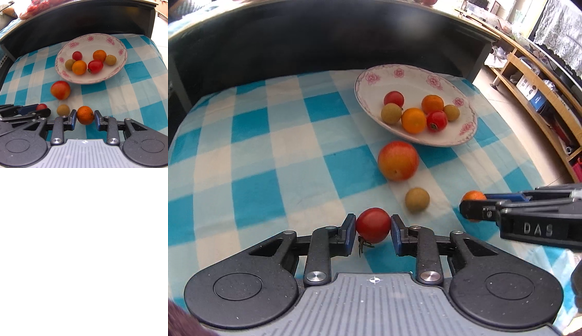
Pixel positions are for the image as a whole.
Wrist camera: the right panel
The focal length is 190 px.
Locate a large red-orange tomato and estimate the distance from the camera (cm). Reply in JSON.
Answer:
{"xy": [398, 160], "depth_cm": 18.5}

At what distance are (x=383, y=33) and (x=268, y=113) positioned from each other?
0.722ft

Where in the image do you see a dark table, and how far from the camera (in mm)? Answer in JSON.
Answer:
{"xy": [323, 39], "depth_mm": 237}

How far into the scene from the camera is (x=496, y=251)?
0.238 ft

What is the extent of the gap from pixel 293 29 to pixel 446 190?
30.7 centimetres

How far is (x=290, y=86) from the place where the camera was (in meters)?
0.26

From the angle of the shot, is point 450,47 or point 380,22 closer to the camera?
point 380,22

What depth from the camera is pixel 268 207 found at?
166mm

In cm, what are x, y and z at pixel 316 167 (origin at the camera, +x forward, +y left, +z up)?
(20.1, 6.1, 0.8)

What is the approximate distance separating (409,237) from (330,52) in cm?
29.6

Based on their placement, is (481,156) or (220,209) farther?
(481,156)

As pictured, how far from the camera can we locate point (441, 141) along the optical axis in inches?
9.31

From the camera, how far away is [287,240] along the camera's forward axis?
3.43 inches

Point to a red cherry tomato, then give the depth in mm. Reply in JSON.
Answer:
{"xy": [373, 225], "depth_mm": 140}

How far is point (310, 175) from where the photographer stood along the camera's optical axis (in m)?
0.20

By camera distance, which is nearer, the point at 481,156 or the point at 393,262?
the point at 393,262

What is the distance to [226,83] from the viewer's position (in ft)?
0.75

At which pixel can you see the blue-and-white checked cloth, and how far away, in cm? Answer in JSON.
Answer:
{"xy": [272, 155], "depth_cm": 19.6}

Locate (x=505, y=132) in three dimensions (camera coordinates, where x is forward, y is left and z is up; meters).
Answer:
(0.289, -0.239, 0.077)

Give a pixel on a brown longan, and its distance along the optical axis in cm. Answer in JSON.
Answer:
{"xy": [417, 200], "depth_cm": 18.2}

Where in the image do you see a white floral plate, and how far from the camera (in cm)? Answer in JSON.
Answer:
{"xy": [427, 85], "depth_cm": 29.8}

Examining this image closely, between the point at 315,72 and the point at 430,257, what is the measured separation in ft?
1.06

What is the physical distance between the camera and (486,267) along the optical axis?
0.06 metres
